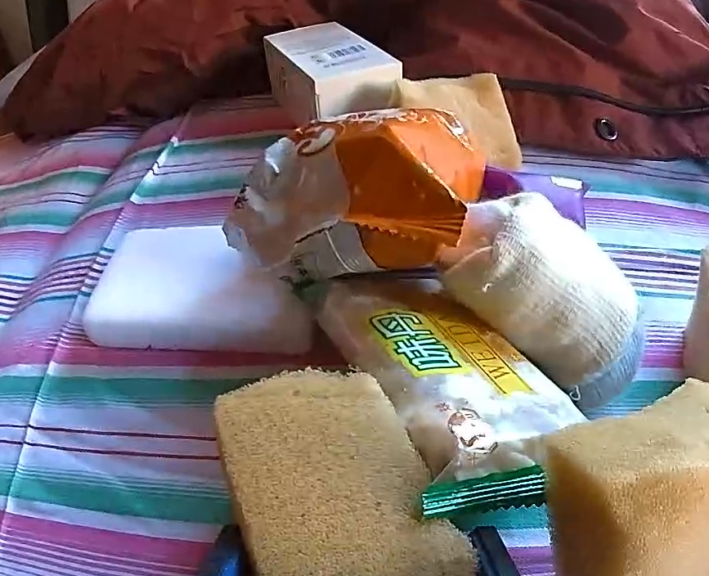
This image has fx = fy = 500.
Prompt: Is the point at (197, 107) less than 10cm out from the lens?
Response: no

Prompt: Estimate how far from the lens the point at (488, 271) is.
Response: 14cm

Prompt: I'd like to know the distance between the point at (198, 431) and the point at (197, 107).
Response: 26cm

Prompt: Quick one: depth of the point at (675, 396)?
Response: 10cm

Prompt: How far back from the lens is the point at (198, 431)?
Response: 16cm

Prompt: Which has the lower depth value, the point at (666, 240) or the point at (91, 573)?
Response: the point at (91, 573)

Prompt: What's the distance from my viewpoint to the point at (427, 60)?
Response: 29cm

